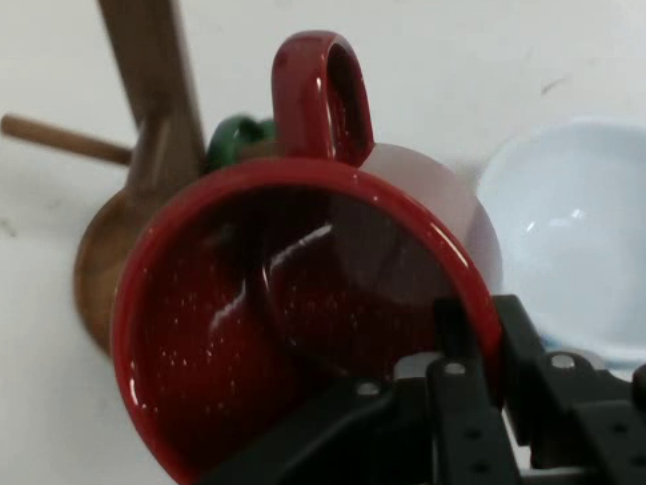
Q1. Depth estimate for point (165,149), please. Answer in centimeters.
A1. Approximately 25.8 cm.

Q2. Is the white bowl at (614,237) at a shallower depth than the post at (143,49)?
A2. No.

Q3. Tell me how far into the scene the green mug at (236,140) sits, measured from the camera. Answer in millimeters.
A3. Approximately 330 mm.

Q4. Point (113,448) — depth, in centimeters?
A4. Approximately 40.8 cm.

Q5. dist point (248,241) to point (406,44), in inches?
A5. Approximately 12.4 in.

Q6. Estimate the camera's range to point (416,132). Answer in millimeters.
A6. Approximately 481 mm.

